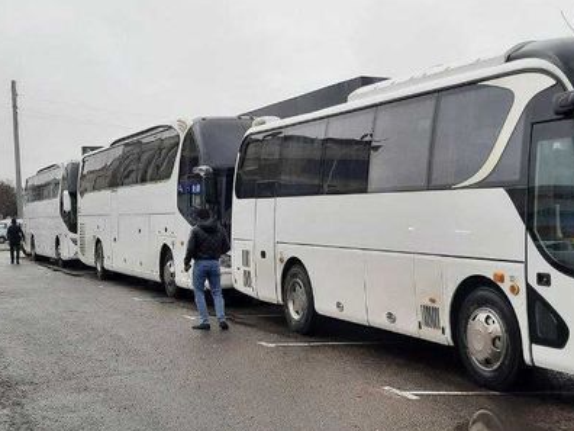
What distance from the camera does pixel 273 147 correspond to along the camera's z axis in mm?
11787

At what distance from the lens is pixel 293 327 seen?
36.7 feet

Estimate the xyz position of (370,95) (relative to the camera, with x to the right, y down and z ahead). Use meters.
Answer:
(1.01, -1.45, 10.04)

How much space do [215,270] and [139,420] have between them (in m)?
5.05

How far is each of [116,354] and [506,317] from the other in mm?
4878

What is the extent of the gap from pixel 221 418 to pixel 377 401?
4.57 ft

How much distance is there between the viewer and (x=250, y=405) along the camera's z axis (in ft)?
23.4

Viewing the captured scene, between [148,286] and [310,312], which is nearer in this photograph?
[310,312]

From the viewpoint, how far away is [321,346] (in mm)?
10127

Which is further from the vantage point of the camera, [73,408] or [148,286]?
[148,286]

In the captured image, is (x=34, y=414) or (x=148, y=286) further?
(x=148, y=286)

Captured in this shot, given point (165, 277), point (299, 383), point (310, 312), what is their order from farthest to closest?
point (165, 277), point (310, 312), point (299, 383)

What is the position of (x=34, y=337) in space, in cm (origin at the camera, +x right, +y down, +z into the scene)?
(-341, 165, 1148)

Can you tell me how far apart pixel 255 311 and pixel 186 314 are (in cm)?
116

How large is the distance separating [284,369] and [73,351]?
2.93 metres

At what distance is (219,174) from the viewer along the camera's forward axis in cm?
1444

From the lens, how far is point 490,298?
728 centimetres

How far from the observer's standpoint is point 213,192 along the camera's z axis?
14259mm

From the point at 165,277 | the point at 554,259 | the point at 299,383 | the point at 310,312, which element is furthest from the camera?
the point at 165,277

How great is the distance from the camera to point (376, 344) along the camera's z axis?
10.2 metres

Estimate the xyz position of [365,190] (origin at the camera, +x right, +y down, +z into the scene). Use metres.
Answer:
(0.89, -0.28, 9.32)

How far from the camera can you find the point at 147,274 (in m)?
17.6

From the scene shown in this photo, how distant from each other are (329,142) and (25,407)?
4.72 metres
